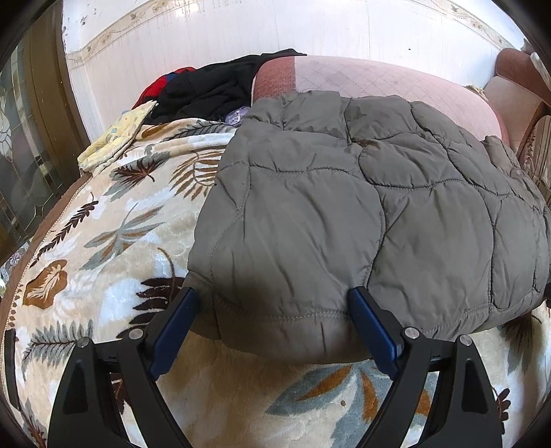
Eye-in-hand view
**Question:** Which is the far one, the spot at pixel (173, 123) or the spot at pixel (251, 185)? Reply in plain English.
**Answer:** Of the spot at pixel (173, 123) and the spot at pixel (251, 185), the one farther from the camera is the spot at pixel (173, 123).

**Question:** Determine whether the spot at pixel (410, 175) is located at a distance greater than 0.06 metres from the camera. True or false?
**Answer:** true

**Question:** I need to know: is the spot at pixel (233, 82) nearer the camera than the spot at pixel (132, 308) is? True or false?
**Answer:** false

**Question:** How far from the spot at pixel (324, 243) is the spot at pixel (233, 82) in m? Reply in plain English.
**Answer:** The estimated distance from the spot at pixel (324, 243) to the spot at pixel (233, 82) is 0.540 metres.

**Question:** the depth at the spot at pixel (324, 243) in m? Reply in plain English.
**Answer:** In camera coordinates, the spot at pixel (324, 243) has a depth of 0.114 metres.

